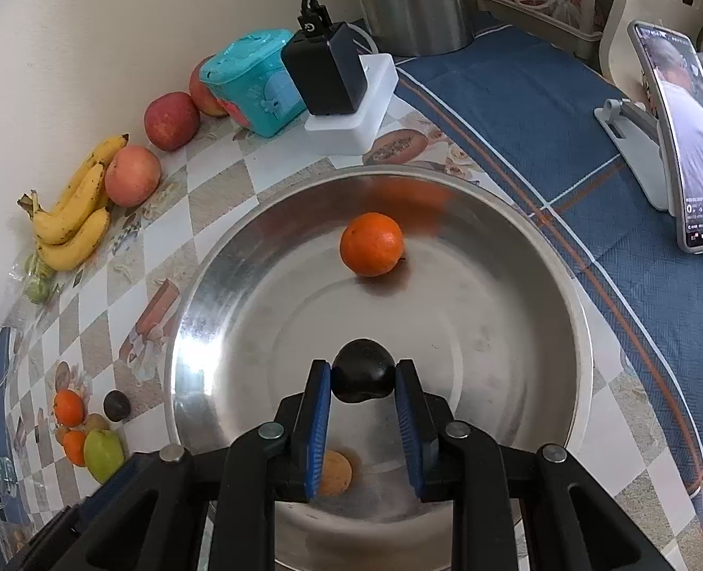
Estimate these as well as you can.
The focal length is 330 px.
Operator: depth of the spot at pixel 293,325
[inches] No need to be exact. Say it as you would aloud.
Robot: Eight inches
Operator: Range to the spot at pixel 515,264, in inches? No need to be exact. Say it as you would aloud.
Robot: Six inches
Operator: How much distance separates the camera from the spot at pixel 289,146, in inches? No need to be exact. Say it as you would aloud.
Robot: Ten inches
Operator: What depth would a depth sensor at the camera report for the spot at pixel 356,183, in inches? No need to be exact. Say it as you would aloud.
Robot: Seven inches
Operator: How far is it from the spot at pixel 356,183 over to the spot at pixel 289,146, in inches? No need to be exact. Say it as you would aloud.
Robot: Five inches
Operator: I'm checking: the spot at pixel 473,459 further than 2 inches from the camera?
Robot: Yes
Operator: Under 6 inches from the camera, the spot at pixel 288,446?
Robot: Yes
